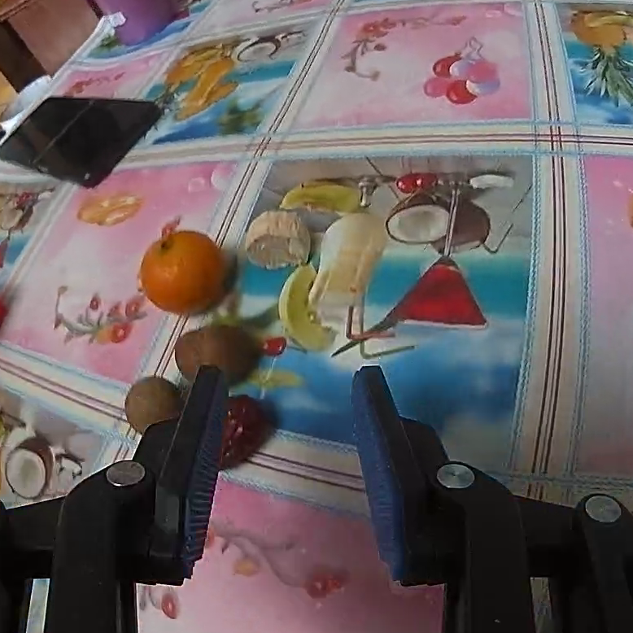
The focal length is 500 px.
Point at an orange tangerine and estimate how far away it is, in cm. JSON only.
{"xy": [182, 272], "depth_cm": 19.0}
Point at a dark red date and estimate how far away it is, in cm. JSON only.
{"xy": [243, 429], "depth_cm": 15.9}
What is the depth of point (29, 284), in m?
0.270
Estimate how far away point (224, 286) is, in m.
0.210
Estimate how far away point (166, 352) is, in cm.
20.0
